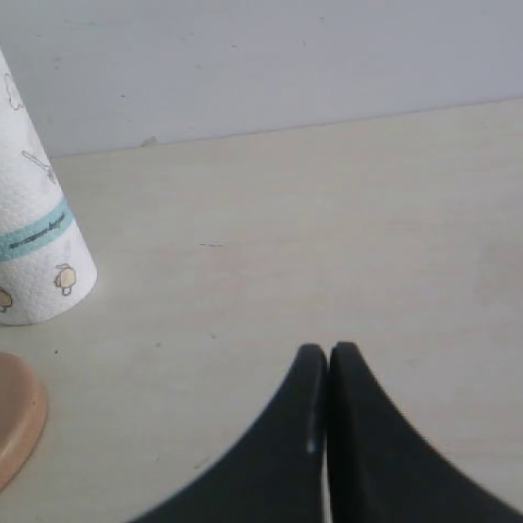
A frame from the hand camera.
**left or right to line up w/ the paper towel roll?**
Left

